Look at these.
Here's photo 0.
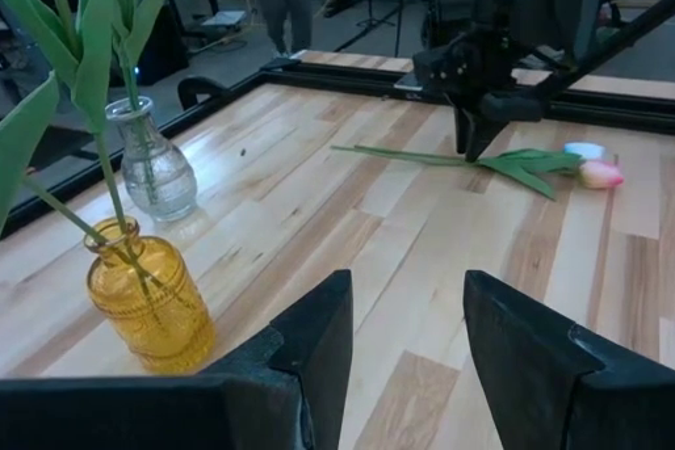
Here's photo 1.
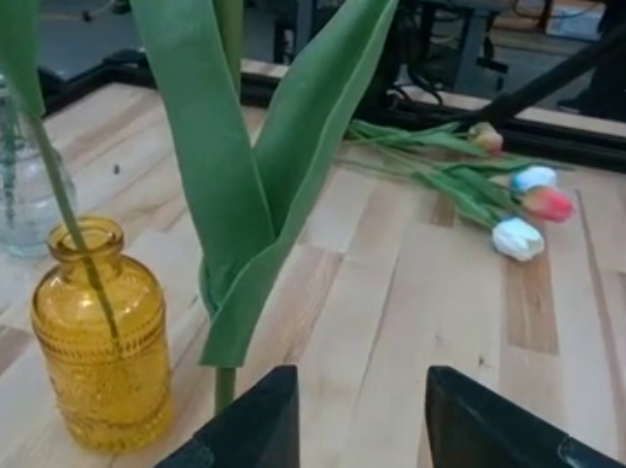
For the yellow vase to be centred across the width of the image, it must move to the right.
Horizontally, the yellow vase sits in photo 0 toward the left.
